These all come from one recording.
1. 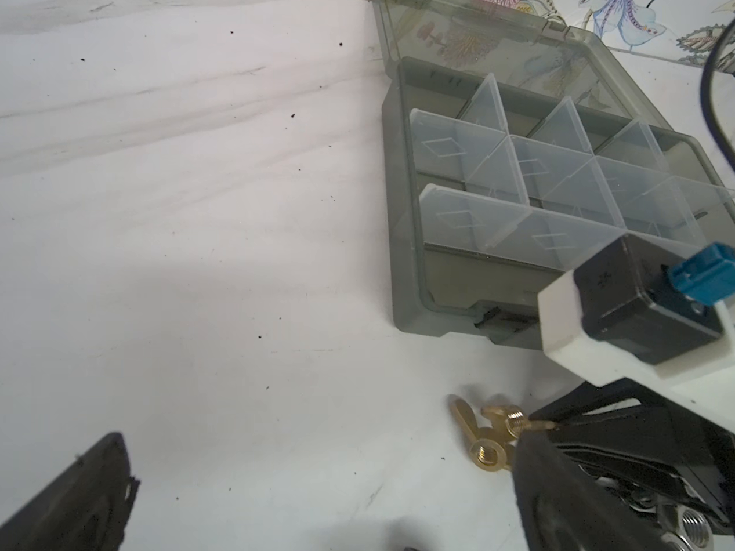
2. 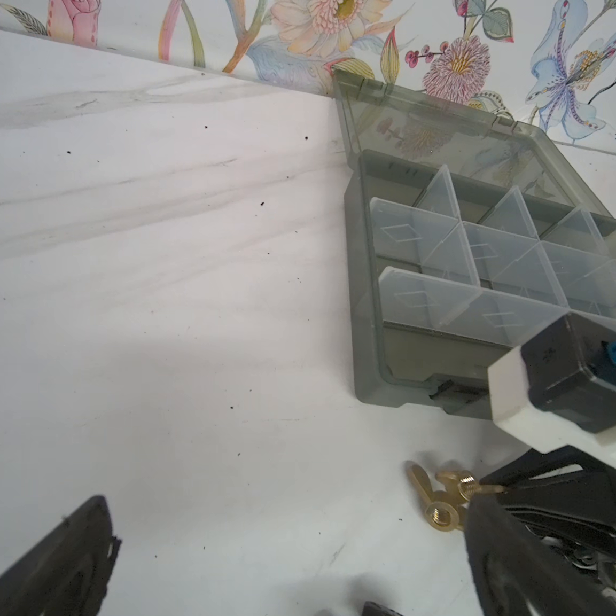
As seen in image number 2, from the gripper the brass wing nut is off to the right.
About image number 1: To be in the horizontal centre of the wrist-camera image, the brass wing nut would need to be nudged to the left.
